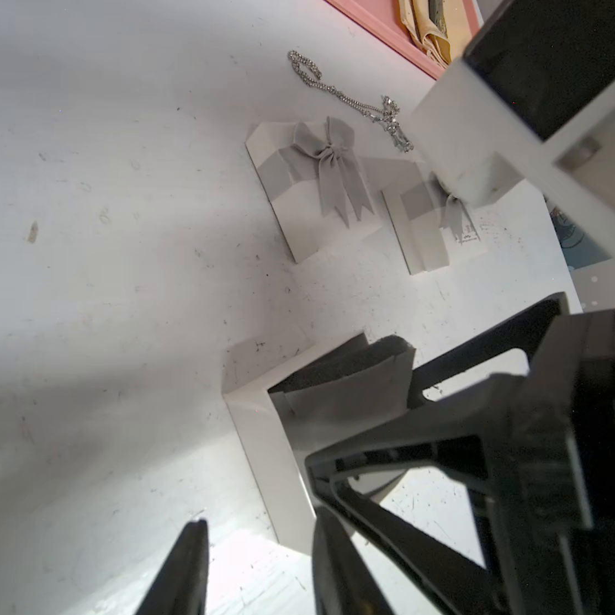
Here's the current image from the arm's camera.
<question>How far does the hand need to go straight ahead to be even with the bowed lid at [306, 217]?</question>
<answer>Approx. 14.8 cm.</answer>
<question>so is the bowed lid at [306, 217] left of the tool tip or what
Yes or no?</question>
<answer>No.</answer>
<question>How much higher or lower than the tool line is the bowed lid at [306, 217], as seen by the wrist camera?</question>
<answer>Up 4.4 cm.</answer>
